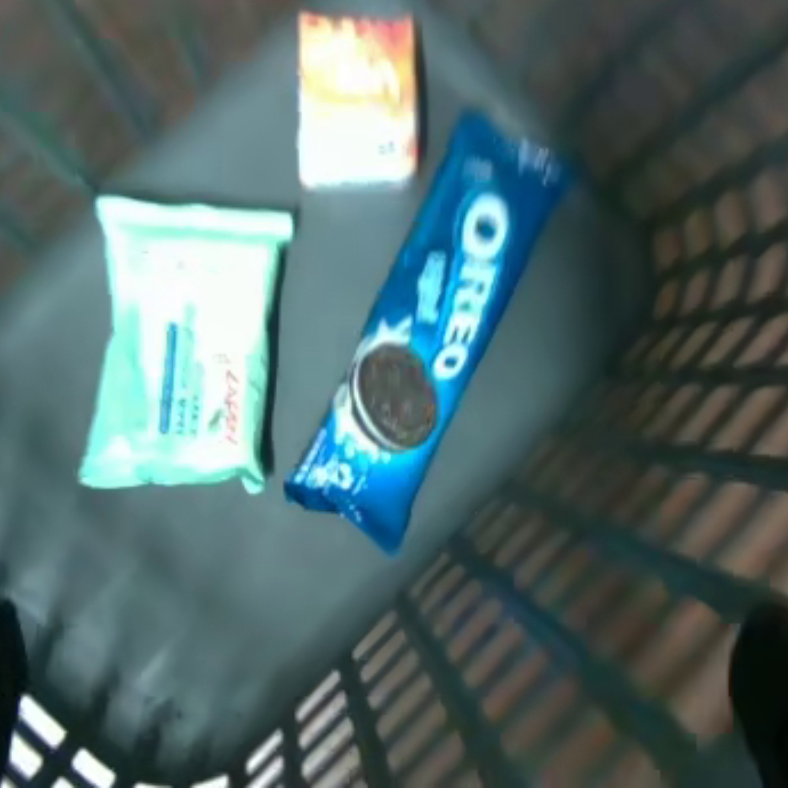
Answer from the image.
Question: Express the blue Oreo pack's location in a fingertip-centered frame whose axes match the camera (x right, y down, z forward). Units: centimeters.
Answer: (2.5, -5.4, 25.2)

Question: What is the vector from the point where the gripper's fingertips close together to the mint-green wipes packet? Camera axes: x right, y down, z forward. Unit: centimeters.
Answer: (-8.3, -4.9, 24.0)

